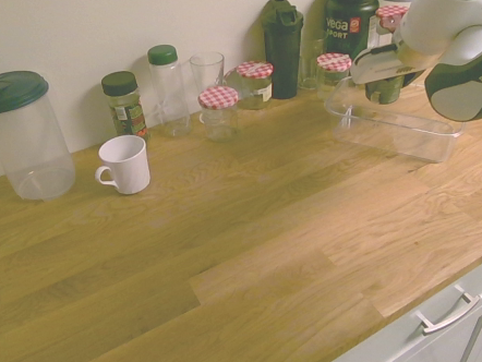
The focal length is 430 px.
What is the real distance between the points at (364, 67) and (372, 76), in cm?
4.3
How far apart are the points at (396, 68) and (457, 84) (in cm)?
22.0
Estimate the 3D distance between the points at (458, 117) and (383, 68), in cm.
20.0
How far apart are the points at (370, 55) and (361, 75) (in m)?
0.049
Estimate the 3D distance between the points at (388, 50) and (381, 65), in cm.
2.9
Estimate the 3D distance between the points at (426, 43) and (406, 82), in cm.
22.5
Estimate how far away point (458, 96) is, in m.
0.555
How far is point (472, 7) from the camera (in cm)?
55.8
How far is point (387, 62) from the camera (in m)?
0.723
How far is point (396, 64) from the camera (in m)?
0.740
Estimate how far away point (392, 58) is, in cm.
72.3
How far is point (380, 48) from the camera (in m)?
0.711
